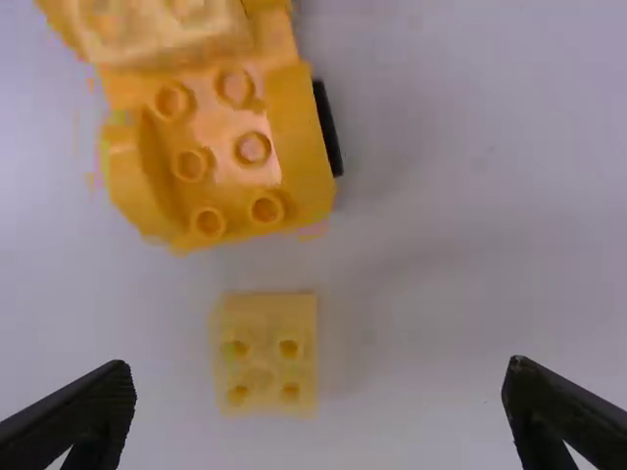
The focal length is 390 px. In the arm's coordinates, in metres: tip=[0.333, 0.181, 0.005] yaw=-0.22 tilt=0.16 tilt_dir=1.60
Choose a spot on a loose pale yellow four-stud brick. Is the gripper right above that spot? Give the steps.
Loose pale yellow four-stud brick: at (265, 353)
Going straight down, the gripper lands at: (321, 323)
Error right in the picture ≈ -0.017 m
Error up in the picture ≈ -0.009 m
Picture right, in the arm's axes = (cos(yaw), sin(yaw)) = (cos(-0.22), sin(-0.22)) = (0.976, -0.218)
Picture up, in the arm's axes = (-sin(yaw), cos(yaw)) = (0.218, 0.976)
Move = error right × picture right + error up × picture up = -0.017 × (0.976, -0.218) + (-0.009) × (0.218, 0.976) = (-0.019, -0.005) m
Target = tip + move = (0.333, 0.181) + (-0.019, -0.005) = (0.314, 0.176) m
Length of the move = √((-0.019)² + (-0.005)²) = 0.01965 m
Lined up (within 0.02 m)? 0.01965 < 0.02, so yes
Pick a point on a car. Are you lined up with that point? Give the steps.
Car: at (220, 166)
Going straight down, the gripper lands at: (321, 323)
Error right in the picture ≈ -0.025 m
Error up in the picture ≈ 0.050 m
Picture right, in the arm's axes = (cos(yaw), sin(yaw)) = (cos(-0.22), sin(-0.22)) = (0.976, -0.218)
Picture up, in the arm's axes = (-sin(yaw), cos(yaw)) = (0.218, 0.976)
Move = error right × picture right + error up × picture up = -0.025 × (0.976, -0.218) + 0.050 × (0.218, 0.976) = (-0.014, 0.054) m
Target = tip + move = (0.333, 0.181) + (-0.014, 0.054) = (0.319, 0.235) m
Length of the move = √((-0.014)² + 0.054²) = 0.056 m
Lined up (within 0.02 m)? 0.056 ≥ 0.02, so no
